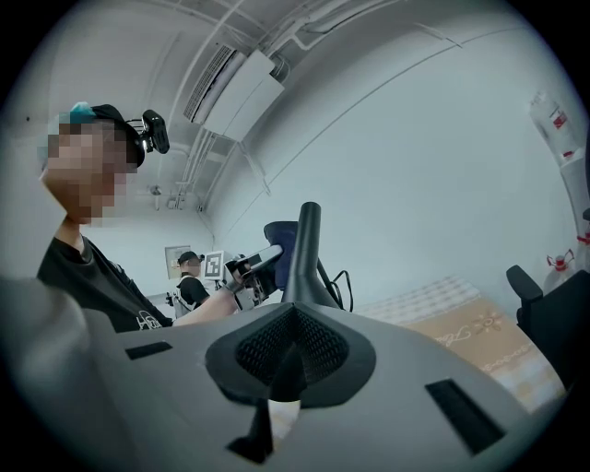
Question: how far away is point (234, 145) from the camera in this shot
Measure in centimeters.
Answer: Estimated at 179.0 cm.

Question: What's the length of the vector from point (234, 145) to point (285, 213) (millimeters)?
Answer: Close to 1435 mm.

